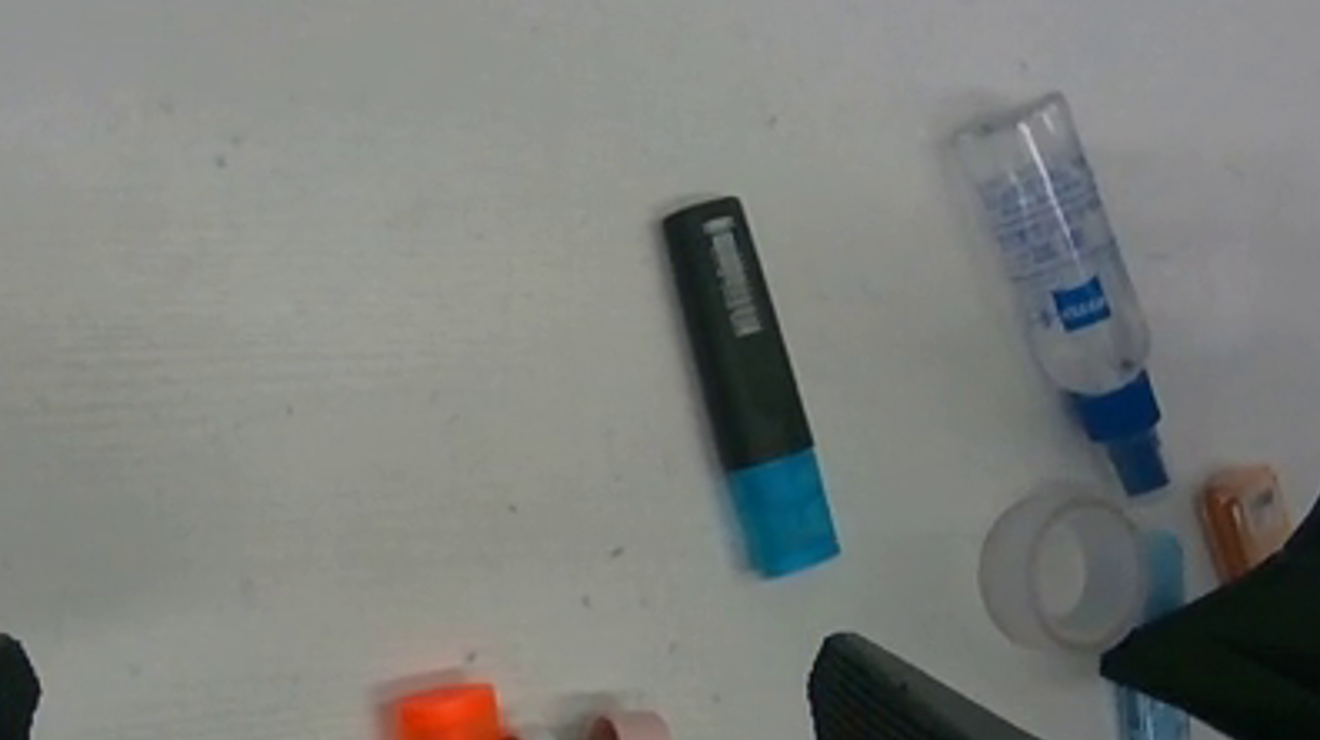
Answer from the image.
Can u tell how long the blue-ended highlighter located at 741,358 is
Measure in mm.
approx. 103 mm
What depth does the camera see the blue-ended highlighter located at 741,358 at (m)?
approx. 0.36 m
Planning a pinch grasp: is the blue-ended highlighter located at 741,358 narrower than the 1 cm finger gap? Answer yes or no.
no
